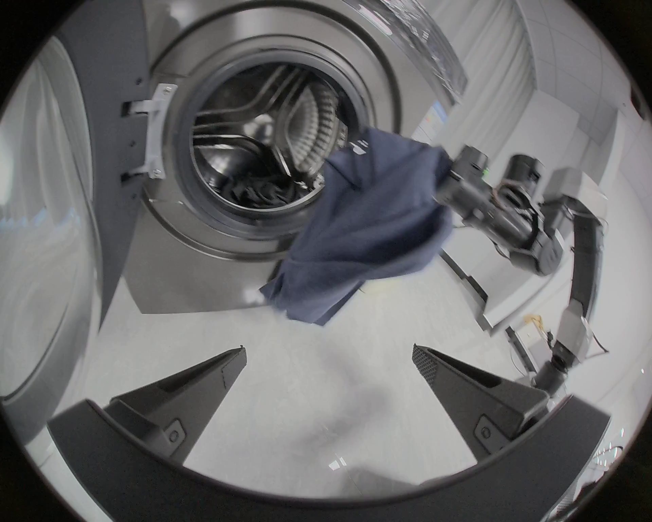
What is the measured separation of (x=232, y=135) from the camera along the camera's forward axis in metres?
0.390

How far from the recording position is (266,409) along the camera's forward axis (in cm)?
35.2

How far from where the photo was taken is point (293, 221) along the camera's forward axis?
375mm

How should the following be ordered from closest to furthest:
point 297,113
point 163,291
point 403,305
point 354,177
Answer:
point 354,177 → point 163,291 → point 297,113 → point 403,305

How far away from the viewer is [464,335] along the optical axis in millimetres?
1041

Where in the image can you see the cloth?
(380, 218)

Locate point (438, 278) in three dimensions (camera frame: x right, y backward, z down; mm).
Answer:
(1108, -1541, 180)

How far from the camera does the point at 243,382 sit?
0.377m

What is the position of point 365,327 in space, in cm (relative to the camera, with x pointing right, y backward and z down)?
(17.0, -70.9, 28.7)

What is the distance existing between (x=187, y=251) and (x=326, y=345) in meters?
0.503

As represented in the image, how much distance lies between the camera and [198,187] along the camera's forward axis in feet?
0.823

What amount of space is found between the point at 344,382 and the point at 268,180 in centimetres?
65.1

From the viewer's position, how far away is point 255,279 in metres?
0.438

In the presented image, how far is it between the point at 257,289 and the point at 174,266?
224 mm

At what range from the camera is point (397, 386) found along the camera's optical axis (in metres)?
0.555

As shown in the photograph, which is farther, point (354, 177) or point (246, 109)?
point (246, 109)

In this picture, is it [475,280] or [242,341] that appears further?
[475,280]

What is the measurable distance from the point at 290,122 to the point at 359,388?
870 mm
